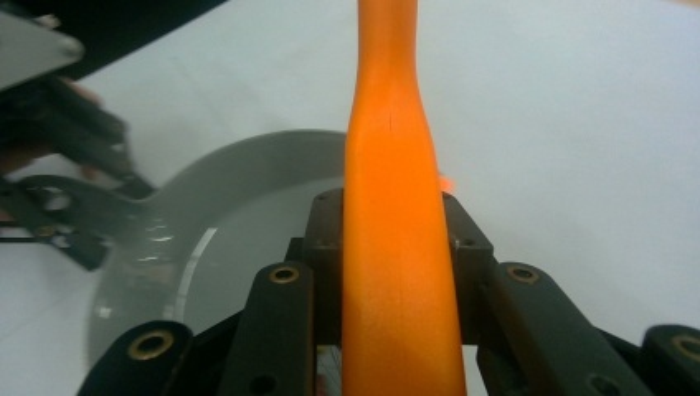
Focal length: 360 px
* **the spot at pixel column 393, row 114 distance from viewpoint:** 9.3 cm
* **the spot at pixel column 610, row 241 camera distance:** 17.0 cm
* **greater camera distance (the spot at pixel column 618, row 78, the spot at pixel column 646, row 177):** the spot at pixel column 618, row 78
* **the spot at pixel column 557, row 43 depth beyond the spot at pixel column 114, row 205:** 5.8 cm
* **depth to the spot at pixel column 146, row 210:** 20.1 cm
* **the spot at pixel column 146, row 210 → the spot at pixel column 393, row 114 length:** 16.8 cm
